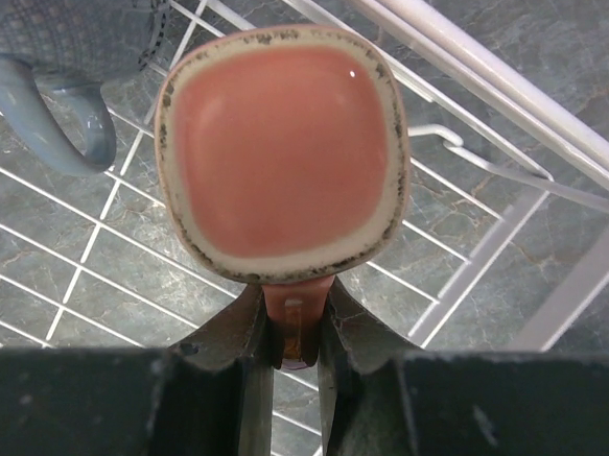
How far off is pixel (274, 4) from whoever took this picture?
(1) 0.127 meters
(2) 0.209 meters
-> 2
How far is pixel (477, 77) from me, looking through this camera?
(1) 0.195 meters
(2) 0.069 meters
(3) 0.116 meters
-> 3
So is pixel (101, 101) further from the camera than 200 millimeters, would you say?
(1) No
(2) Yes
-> 1
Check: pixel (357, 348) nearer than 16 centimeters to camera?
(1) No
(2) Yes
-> 2
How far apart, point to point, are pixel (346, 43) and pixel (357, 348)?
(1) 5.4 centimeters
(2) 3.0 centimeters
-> 1
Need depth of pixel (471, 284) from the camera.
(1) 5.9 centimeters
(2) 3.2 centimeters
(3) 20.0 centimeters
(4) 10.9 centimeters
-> 3
